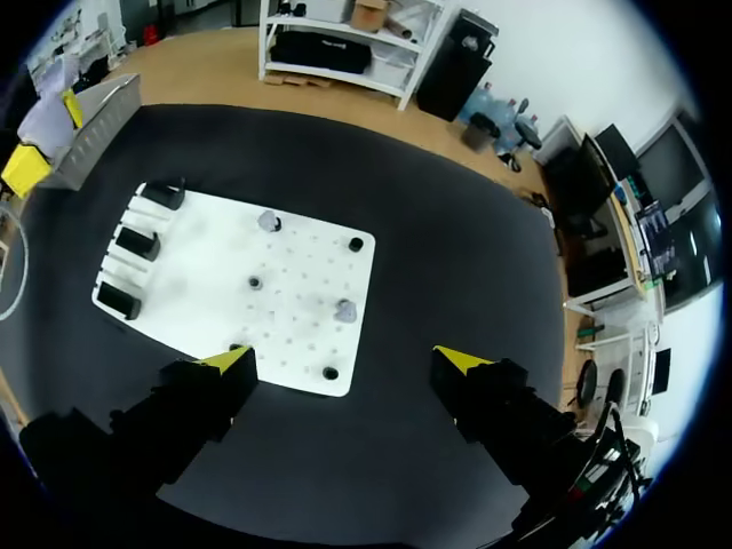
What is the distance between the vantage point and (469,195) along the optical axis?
31.7 cm

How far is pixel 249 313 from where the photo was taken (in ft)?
0.640

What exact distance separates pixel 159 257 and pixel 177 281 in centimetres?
3.7

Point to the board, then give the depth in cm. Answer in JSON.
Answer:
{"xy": [206, 257], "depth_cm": 20.0}

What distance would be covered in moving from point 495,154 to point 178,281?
7.624 ft

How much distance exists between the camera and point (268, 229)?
0.647 feet

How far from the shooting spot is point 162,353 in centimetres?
16.5

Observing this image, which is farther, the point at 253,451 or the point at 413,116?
the point at 413,116

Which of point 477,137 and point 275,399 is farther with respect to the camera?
point 477,137

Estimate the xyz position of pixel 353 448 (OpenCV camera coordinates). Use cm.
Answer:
(0.2, 16.9, 17.8)

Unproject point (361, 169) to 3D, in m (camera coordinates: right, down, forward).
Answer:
(0.012, -0.120, 0.284)

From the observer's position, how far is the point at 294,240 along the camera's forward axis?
227 mm

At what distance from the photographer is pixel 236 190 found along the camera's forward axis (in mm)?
238

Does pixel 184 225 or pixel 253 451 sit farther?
pixel 184 225

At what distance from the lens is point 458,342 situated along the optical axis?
0.236 metres

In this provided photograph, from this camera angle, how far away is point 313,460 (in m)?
0.166

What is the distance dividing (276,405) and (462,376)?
6.66 inches

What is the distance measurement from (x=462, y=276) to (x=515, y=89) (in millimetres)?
2252
